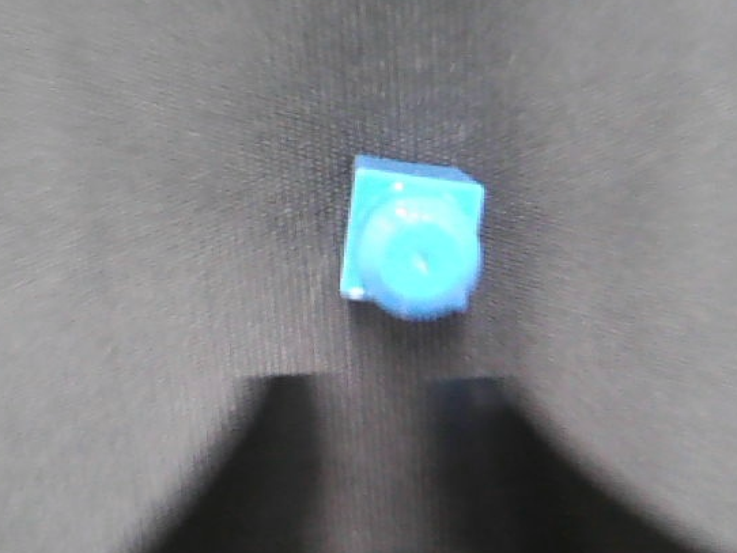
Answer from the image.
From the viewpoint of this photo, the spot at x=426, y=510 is 23 centimeters away.
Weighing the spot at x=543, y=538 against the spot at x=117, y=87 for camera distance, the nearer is the spot at x=543, y=538.
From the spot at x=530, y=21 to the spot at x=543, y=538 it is 15 centimeters.
